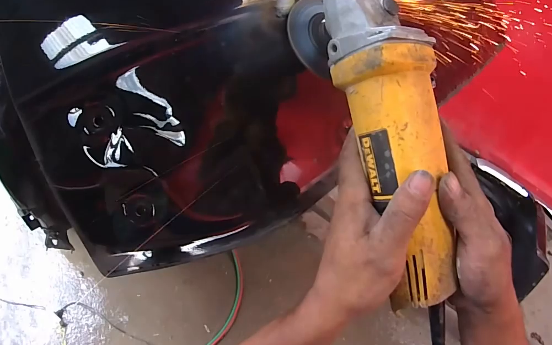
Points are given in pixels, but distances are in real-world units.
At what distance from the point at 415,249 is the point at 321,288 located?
0.249ft

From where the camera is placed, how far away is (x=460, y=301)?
24.4cm

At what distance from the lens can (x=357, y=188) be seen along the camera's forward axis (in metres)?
0.240

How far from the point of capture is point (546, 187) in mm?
2160

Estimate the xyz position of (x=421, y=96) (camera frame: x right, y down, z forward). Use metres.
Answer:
(0.101, -0.054, 0.216)

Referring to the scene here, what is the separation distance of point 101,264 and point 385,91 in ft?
0.822

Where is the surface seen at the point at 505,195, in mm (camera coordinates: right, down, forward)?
(1603, 161, 1968)

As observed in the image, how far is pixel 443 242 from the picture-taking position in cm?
22.0

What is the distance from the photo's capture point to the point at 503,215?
6.189ft

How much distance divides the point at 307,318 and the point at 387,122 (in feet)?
0.529

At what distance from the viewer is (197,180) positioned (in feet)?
0.865

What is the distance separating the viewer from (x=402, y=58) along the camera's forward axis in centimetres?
20.6

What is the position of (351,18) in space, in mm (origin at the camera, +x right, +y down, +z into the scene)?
(54, -115, 230)

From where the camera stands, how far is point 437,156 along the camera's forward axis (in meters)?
0.220

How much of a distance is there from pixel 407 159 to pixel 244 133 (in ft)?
0.440

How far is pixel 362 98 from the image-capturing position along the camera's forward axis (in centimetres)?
22.9

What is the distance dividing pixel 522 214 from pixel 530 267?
41.8 cm

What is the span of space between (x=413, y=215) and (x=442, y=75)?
364mm
